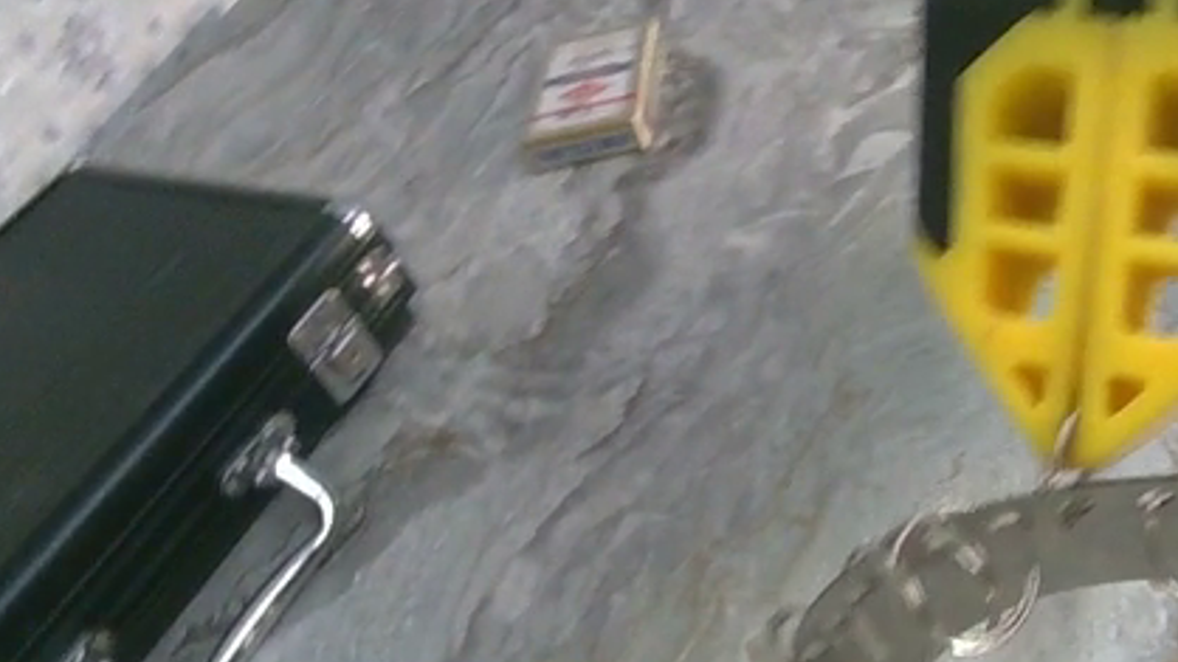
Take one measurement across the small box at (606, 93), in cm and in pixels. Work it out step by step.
Real span ≈ 5.8 cm
Edges: (538, 106), (654, 85)
Apparent span = √((654 - 538)² + (106 - 85)²) = 118 px
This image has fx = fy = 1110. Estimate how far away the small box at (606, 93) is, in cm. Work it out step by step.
Distance from the camera = focal length · real span / apparent span = 1110 · 5.8 / 118 = 54.6 cm
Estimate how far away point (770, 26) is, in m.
0.561
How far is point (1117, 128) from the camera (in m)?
0.139
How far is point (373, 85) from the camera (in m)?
0.637
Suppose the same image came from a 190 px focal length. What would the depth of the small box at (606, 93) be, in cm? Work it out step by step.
Distance from the camera = focal length · real span / apparent span = 190 · 5.8 / 118 = 9.3 cm
